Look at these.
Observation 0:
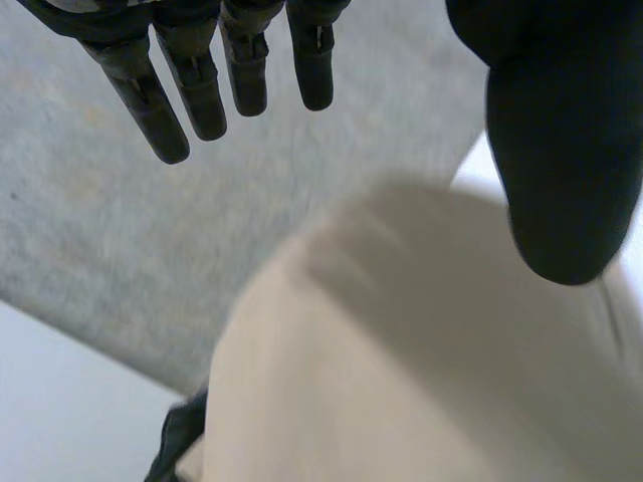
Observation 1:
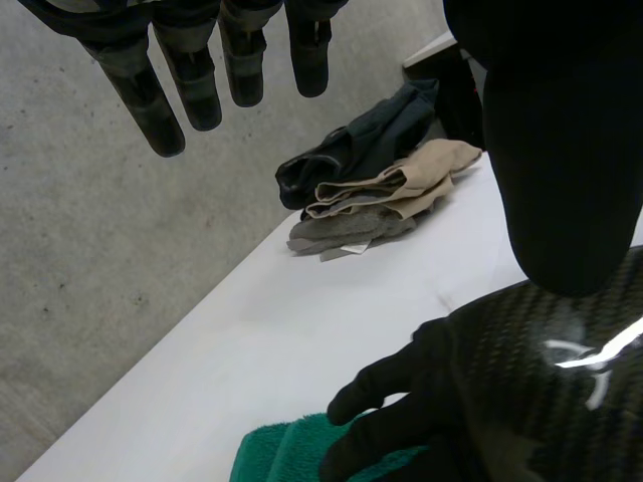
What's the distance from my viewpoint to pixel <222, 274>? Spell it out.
eighty centimetres
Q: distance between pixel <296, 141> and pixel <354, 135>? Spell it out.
fifty-six centimetres
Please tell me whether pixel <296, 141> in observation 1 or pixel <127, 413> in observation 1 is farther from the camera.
pixel <296, 141> in observation 1
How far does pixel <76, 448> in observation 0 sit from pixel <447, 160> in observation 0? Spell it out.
fifty-nine centimetres
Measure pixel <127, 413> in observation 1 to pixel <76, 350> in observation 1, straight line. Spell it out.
fourteen centimetres
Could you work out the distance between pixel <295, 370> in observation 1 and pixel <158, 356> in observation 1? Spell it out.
thirty-two centimetres
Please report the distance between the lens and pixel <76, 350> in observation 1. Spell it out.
fifty-eight centimetres
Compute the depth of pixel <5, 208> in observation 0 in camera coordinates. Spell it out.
forty-nine centimetres
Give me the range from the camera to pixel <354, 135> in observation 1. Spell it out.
fifty-one centimetres
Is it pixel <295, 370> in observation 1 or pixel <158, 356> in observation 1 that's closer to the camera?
pixel <295, 370> in observation 1
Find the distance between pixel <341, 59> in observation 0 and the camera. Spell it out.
fifty-three centimetres
